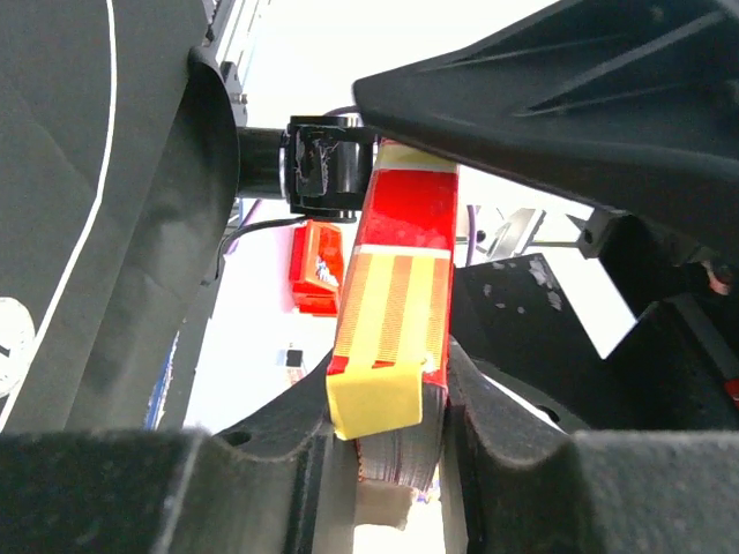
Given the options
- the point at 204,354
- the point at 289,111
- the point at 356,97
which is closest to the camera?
the point at 356,97

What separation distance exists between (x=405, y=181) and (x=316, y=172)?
0.29 metres

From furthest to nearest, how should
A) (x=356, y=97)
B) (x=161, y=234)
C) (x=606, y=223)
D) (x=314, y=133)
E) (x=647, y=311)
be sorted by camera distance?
(x=314, y=133) > (x=161, y=234) > (x=606, y=223) > (x=647, y=311) > (x=356, y=97)

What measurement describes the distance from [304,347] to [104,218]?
2.182 ft

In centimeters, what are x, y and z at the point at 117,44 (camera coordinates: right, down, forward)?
(-14.0, -12.9, 28.7)

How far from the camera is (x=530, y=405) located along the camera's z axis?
0.17m

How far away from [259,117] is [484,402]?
57.4cm

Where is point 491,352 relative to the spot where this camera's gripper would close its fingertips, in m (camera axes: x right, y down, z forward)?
(0.035, 0.008, 0.025)

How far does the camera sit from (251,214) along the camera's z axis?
55.6 centimetres

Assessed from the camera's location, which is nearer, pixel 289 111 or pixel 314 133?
pixel 314 133

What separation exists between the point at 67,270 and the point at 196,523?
9.82 inches

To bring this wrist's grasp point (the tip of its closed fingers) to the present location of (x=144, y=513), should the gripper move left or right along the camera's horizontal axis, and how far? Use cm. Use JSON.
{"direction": "left", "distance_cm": 2.3}

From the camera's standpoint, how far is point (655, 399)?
155 millimetres

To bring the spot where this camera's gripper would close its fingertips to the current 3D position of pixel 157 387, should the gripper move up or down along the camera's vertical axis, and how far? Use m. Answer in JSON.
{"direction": "down", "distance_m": 0.057}

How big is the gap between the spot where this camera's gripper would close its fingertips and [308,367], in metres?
0.79

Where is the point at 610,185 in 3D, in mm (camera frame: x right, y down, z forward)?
(47, -18, 94)

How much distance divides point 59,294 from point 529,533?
0.839 ft

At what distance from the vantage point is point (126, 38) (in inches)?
11.65

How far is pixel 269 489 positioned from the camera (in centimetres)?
4.8

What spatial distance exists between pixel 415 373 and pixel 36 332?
21.0cm

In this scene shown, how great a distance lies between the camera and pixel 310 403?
0.298 ft

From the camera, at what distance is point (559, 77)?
11.2 cm

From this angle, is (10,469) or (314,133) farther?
(314,133)

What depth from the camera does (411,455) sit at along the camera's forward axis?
0.10m

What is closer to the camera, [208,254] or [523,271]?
[523,271]

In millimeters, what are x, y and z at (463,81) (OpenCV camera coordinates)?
(22, -45, 114)

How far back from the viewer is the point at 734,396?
0.419 feet
